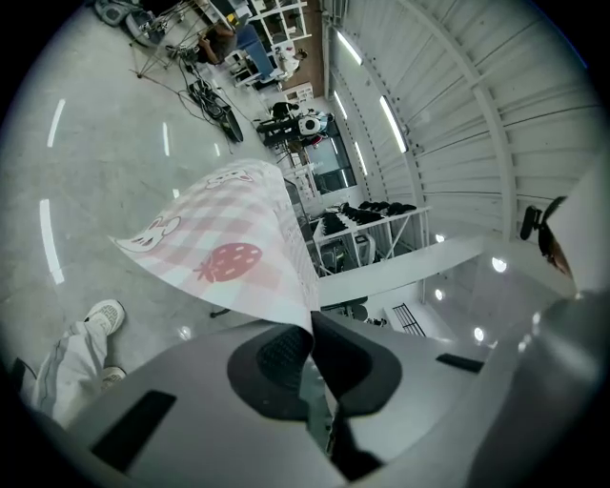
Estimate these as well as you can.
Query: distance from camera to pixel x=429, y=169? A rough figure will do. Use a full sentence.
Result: The estimated depth of pixel x=429, y=169 from the camera is 2.1 metres.
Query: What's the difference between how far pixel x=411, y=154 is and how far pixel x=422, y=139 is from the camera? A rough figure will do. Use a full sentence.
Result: The range offset of pixel x=411, y=154 beyond pixel x=422, y=139 is 0.5 metres.
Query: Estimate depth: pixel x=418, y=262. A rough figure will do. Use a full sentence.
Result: In camera coordinates, pixel x=418, y=262 has a depth of 1.5 metres.
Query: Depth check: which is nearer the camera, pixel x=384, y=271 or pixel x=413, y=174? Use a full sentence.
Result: For pixel x=384, y=271 versus pixel x=413, y=174, closer to the camera is pixel x=384, y=271.
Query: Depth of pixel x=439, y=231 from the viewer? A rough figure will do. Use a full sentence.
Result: The z-distance from the camera to pixel x=439, y=231 is 2.4 metres.
